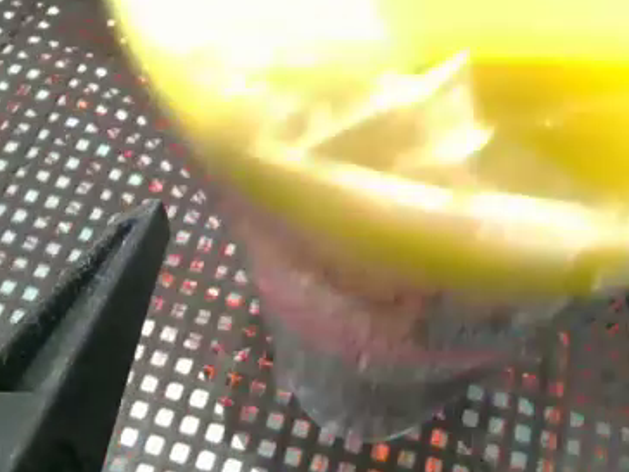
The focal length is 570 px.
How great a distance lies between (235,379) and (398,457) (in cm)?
7.7

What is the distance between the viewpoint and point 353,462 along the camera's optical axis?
0.777 ft

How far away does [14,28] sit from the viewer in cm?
31.0

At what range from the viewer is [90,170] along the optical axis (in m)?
0.28

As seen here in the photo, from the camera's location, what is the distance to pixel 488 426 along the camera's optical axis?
0.24m

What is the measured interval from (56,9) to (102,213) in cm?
12.3

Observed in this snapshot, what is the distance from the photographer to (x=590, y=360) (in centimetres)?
24.9

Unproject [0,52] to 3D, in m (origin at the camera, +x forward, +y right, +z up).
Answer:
(0.305, -0.161, 0.094)

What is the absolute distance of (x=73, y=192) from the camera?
27.6cm

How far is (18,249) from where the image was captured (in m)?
0.26

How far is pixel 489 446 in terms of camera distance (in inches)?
9.37

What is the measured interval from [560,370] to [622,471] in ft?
0.15

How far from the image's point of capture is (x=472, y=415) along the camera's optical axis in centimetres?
24.2

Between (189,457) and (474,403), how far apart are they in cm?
12.4

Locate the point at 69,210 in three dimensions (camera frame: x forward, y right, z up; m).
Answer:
(0.273, -0.114, 0.012)

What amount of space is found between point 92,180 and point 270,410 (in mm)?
138

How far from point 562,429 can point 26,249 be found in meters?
0.25

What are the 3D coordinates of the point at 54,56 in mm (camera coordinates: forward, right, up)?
(303, -133, 92)
